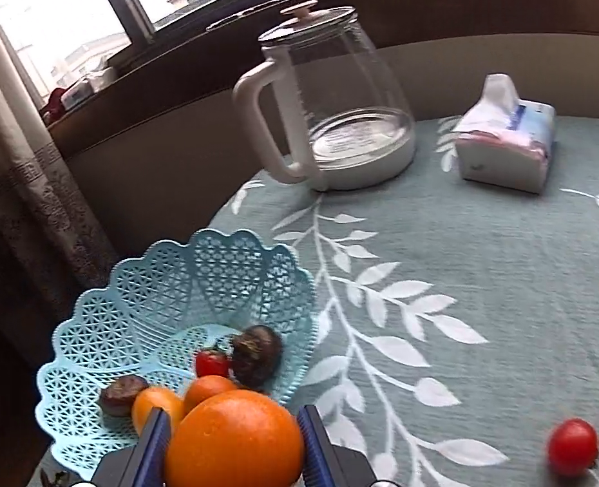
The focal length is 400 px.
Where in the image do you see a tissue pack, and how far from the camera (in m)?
(505, 142), 0.332 m

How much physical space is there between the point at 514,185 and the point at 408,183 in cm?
11.7

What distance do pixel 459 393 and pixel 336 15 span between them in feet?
1.17

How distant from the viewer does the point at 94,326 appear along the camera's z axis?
0.30m

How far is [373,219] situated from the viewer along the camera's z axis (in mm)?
374

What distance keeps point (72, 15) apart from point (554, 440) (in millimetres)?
1171

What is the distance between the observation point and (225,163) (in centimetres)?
78.4

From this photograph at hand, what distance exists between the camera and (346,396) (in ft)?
0.77

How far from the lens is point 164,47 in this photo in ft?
2.55

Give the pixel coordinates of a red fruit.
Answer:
(574,446)

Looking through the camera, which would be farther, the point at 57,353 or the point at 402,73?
the point at 402,73

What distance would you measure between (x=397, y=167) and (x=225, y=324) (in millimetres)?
260

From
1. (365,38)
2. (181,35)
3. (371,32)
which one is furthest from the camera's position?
(181,35)

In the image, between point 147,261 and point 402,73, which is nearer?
point 147,261

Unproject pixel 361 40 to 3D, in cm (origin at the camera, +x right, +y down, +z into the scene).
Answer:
(7.1, -21.3, 37.5)

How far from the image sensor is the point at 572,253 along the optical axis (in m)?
0.26

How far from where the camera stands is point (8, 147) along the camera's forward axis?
2.416ft

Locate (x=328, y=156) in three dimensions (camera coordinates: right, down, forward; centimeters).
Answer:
(3.4, -9.9, 44.1)

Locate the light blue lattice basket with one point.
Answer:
[134,303]

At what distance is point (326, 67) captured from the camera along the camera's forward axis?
38.9cm

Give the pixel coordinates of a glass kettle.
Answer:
(331, 104)
